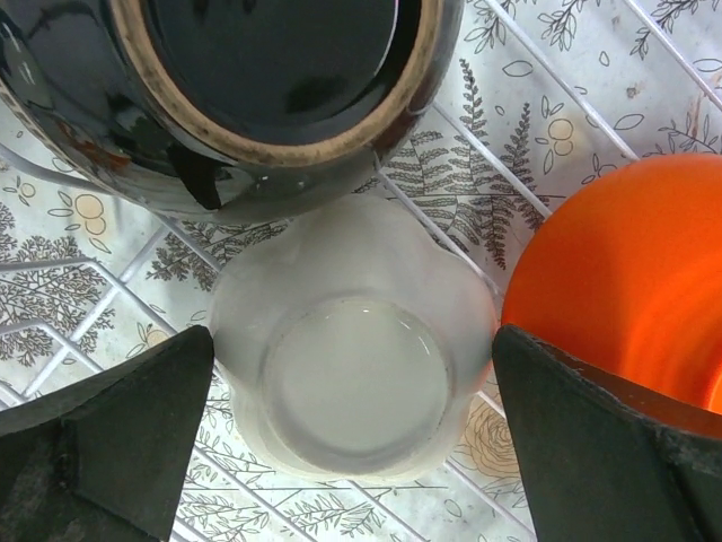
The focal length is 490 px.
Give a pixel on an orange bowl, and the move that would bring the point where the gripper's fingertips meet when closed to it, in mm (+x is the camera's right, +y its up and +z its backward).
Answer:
[686, 282], offset (83, 17, 28)

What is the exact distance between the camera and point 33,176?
18.7cm

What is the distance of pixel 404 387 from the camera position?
5.00 inches

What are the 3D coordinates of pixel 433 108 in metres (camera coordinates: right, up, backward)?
(0.026, 0.059, -0.179)

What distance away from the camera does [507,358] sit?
136mm

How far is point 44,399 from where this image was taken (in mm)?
90

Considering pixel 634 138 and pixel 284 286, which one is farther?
pixel 634 138

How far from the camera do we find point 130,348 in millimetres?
202

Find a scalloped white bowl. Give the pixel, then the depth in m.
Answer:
(352, 385), 0.126 m

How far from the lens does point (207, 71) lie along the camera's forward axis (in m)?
0.075

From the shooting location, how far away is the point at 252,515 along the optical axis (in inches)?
8.60

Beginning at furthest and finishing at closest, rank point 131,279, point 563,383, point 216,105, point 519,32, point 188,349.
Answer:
point 131,279 > point 519,32 > point 188,349 > point 563,383 > point 216,105

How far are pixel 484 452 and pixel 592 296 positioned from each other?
0.103m

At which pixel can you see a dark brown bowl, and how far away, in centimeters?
[267,68], 7.8 centimeters

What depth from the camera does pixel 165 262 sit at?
19.3cm

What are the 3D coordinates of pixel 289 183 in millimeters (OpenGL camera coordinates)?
(-14, 17, -96)

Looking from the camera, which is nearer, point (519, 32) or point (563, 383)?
point (563, 383)

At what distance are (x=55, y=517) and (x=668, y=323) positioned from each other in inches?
5.27

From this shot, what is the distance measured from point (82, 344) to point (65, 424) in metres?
0.144

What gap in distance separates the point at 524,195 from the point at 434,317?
8.1cm
